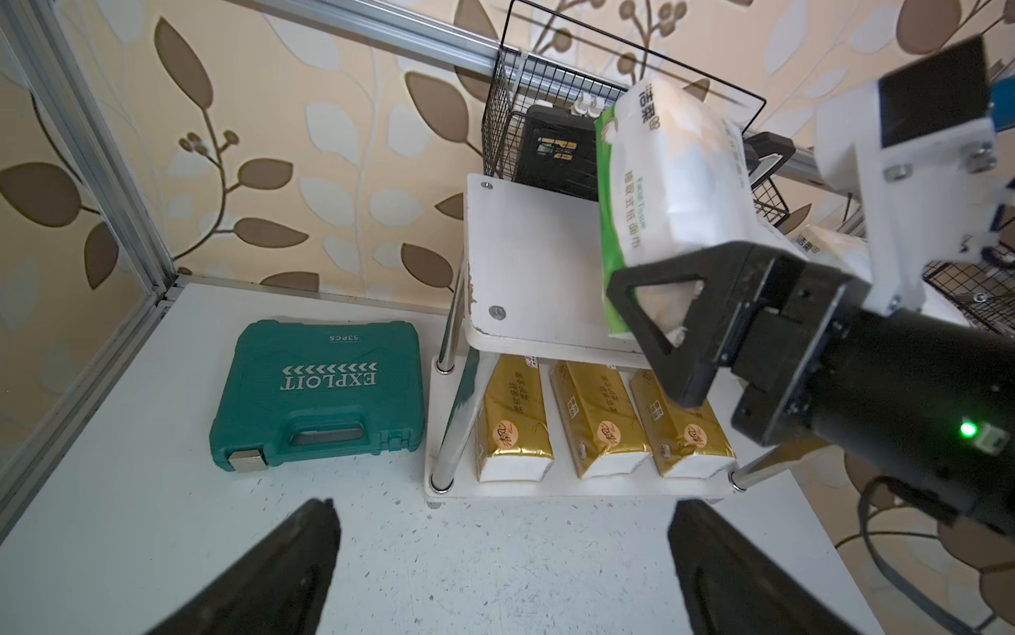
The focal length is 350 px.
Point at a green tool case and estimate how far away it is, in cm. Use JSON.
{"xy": [322, 393], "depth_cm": 47.1}
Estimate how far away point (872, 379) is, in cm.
12.2
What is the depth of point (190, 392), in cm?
47.9
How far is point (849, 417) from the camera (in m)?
0.129
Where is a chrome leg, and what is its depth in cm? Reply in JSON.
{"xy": [481, 362], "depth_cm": 25.7}
